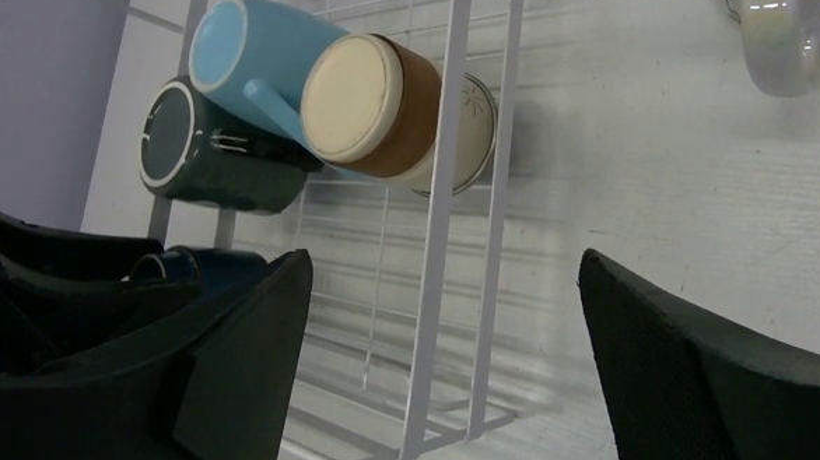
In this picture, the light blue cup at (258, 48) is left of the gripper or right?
left
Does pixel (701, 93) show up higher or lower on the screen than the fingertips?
higher
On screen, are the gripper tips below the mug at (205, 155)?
yes
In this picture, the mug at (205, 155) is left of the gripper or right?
left
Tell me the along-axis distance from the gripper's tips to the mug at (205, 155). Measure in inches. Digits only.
5.7
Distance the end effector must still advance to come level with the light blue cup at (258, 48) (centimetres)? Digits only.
15.9
